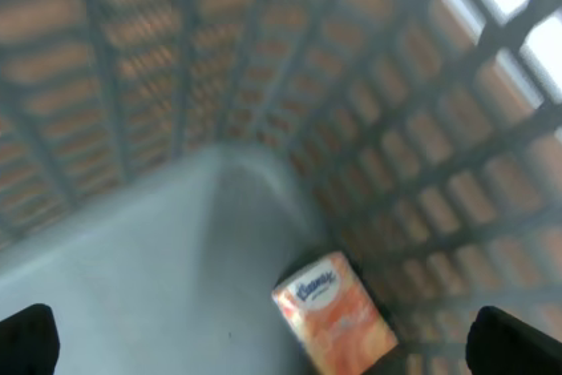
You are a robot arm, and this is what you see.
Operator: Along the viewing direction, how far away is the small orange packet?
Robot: 0.282 m
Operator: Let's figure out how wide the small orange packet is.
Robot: 0.055 m
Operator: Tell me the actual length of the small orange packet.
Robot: 0.077 m
